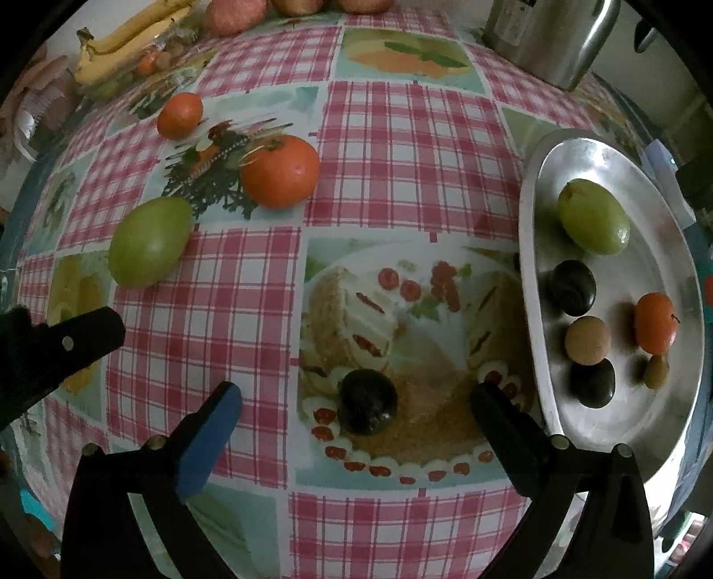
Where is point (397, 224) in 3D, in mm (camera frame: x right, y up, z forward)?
(19, 38, 122)

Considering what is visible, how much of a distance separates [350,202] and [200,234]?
80mm

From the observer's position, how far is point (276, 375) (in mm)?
112

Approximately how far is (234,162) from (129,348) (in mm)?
123

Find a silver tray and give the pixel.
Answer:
(665, 215)

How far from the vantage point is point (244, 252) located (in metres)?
0.122

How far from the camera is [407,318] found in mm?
115

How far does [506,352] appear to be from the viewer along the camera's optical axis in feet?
0.366

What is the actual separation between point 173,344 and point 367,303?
99 millimetres

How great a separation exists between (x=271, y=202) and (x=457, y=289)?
3.58 inches

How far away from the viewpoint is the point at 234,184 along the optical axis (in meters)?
0.130

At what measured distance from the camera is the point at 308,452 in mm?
105

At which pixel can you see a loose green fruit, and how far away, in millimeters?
[149, 242], 94 millimeters

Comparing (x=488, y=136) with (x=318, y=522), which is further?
(x=488, y=136)

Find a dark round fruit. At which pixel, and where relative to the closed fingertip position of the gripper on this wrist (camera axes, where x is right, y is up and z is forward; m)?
(368, 402), offset (0.003, 0.003, -0.038)

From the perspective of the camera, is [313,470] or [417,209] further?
[417,209]

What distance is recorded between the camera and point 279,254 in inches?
4.76

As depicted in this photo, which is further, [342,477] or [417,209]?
[417,209]

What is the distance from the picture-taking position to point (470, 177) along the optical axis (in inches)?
5.02

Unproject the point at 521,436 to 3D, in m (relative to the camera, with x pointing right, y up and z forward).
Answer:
(0.051, -0.040, 0.067)

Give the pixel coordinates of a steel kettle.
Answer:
(548, 35)
